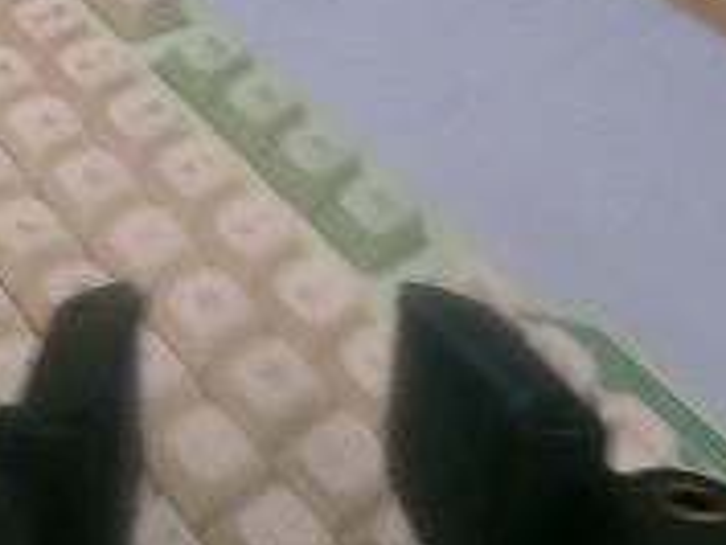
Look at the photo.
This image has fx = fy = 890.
Prompt: What's the distance to the surface at column 436, row 411 from the camera position? A rough figure will do.
Response: 93 millimetres

Prompt: Using depth, how far is the surface at column 293, row 120 from the surface at column 436, row 411? A rough figure will do.
Response: 122 millimetres

Prompt: What's the depth to the surface at column 293, row 120? A rough figure will do.
Response: 203 millimetres

Prompt: Does the surface at column 715, row 161 lie beyond 500 millimetres of the camera? Write 1 for yes and 0 for no.
Response: 0

Prompt: Could you tell me how far apart the surface at column 473, row 227 and the surface at column 687, row 235 really are? A rough figure will do.
Response: 73 millimetres

Prompt: For this image, determine the depth of the surface at column 162, row 231. A rough figure will do.
Response: 173 millimetres

Prompt: Estimate the distance that separates the surface at column 162, row 231 and the surface at column 715, row 161. A rough figure will do.
Response: 220 millimetres

Prompt: Relative to the camera, is the surface at column 687, row 235 farther off than the surface at column 227, row 456? Write 1 for yes and 0 for no.
Response: 1

